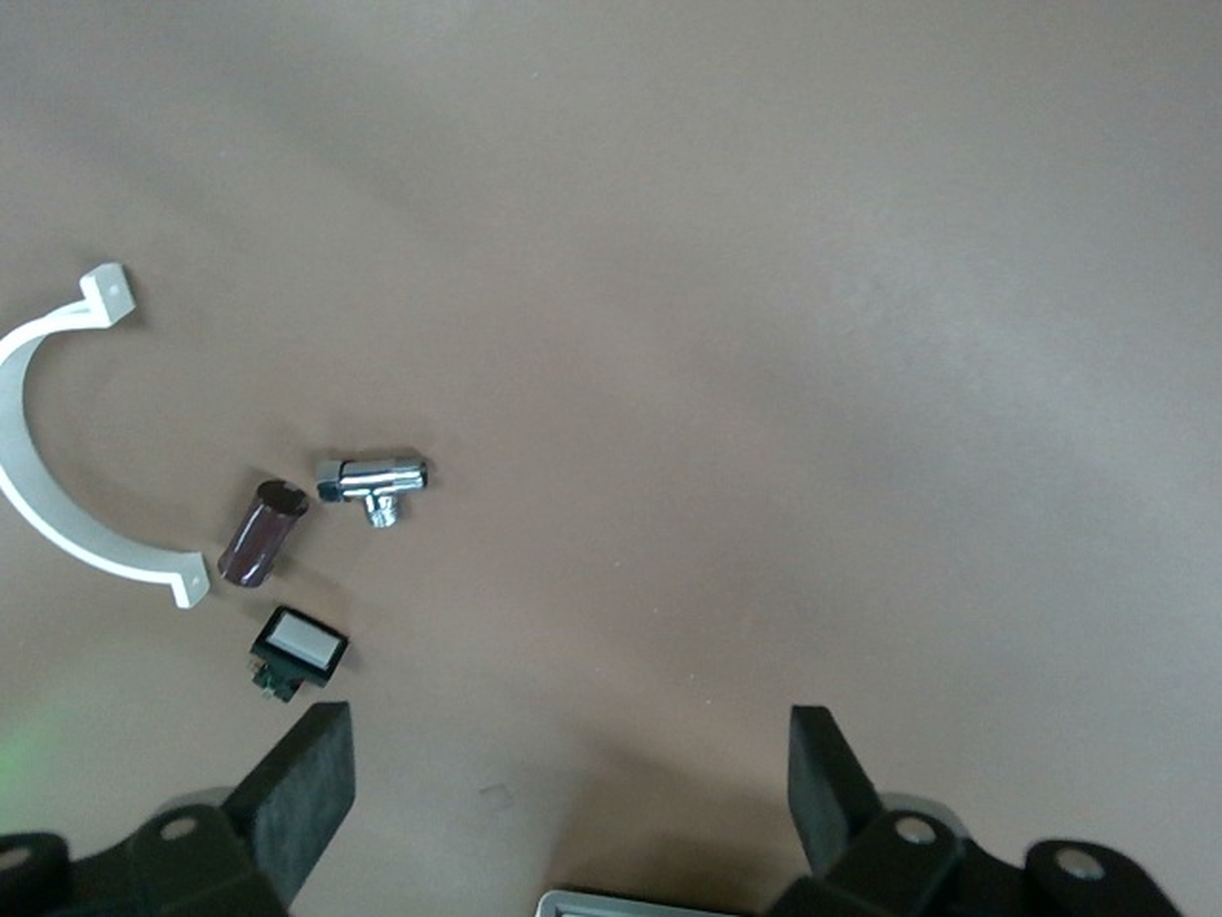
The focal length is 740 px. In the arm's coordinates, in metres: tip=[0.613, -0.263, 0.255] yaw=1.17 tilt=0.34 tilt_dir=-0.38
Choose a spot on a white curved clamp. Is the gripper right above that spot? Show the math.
White curved clamp: pixel (41, 478)
Spot straight below the gripper: (592, 383)
Offset right in the image ≈ -0.319 m
Offset up in the image ≈ -0.049 m
Image right, in the arm's axes = (cos(yaw), sin(yaw)) = (cos(1.17), sin(1.17)) = (0.390, 0.921)
Image up, in the arm's axes = (-sin(yaw), cos(yaw)) = (-0.921, 0.390)
Move = offset right × image right + offset up × image up = -0.319 × (0.390, 0.921) + (-0.049) × (-0.921, 0.390) = (-0.079, -0.313) m
New position = tip + move = (0.613, -0.263) + (-0.079, -0.313) = (0.534, -0.576) m
Distance to move = √((-0.079)² + (-0.313)²) = 0.323 m
Lined up (within 0.02 m)? 0.323 ≥ 0.02, so no
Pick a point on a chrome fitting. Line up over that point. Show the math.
Chrome fitting: pixel (371, 478)
Spot straight below the gripper: (592, 383)
Offset right in the image ≈ -0.123 m
Offset up in the image ≈ -0.047 m
Image right, in the arm's axes = (cos(yaw), sin(yaw)) = (cos(1.17), sin(1.17)) = (0.390, 0.921)
Image up, in the arm's axes = (-sin(yaw), cos(yaw)) = (-0.921, 0.390)
Move = offset right × image right + offset up × image up = -0.123 × (0.390, 0.921) + (-0.047) × (-0.921, 0.390) = (-0.005, -0.132) m
New position = tip + move = (0.613, -0.263) + (-0.005, -0.132) = (0.608, -0.395) m
Distance to move = √((-0.005)² + (-0.132)²) = 0.132 m
Lined up before moving (within 0.02 m)? 0.132 ≥ 0.02, so no
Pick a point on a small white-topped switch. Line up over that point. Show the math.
Small white-topped switch: pixel (300, 650)
Spot straight below the gripper: (592, 383)
Offset right in the image ≈ -0.183 m
Offset up in the image ≈ -0.160 m
Image right, in the arm's axes = (cos(yaw), sin(yaw)) = (cos(1.17), sin(1.17)) = (0.390, 0.921)
Image up, in the arm's axes = (-sin(yaw), cos(yaw)) = (-0.921, 0.390)
Move = offset right × image right + offset up × image up = -0.183 × (0.390, 0.921) + (-0.160) × (-0.921, 0.390) = (0.076, -0.231) m
New position = tip + move = (0.613, -0.263) + (0.076, -0.231) = (0.689, -0.494) m
Distance to move = √(0.076² + (-0.231)²) = 0.243 m
Lined up before moving (within 0.02 m)? 0.243 ≥ 0.02, so no
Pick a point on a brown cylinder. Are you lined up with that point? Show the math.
Brown cylinder: pixel (262, 532)
Spot straight below the gripper: (592, 383)
Offset right in the image ≈ -0.187 m
Offset up in the image ≈ -0.076 m
Image right, in the arm's axes = (cos(yaw), sin(yaw)) = (cos(1.17), sin(1.17)) = (0.390, 0.921)
Image up, in the arm's axes = (-sin(yaw), cos(yaw)) = (-0.921, 0.390)
Move = offset right × image right + offset up × image up = -0.187 × (0.390, 0.921) + (-0.076) × (-0.921, 0.390) = (-0.003, -0.202) m
New position = tip + move = (0.613, -0.263) + (-0.003, -0.202) = (0.610, -0.465) m
Distance to move = √((-0.003)² + (-0.202)²) = 0.202 m
Lined up (within 0.02 m)? 0.202 ≥ 0.02, so no
